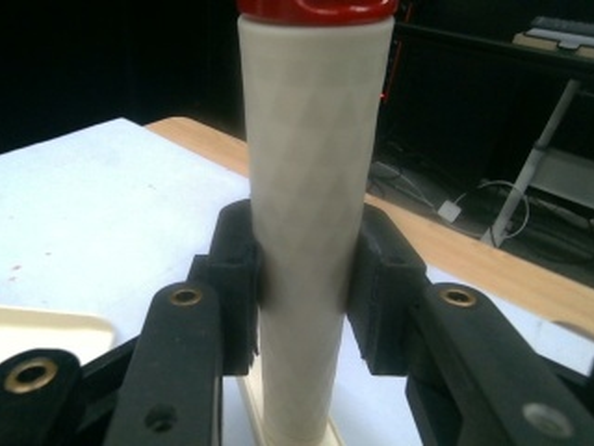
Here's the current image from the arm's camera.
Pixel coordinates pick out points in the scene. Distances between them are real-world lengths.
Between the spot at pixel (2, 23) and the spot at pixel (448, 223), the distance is 5.1 feet.
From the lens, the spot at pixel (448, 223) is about 5.4 feet away.
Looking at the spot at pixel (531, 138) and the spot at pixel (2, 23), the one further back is the spot at pixel (531, 138).
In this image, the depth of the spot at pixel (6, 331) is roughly 0.8 feet.
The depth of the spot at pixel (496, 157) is 5.1 feet.
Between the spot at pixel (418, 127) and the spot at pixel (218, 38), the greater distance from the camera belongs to the spot at pixel (418, 127).
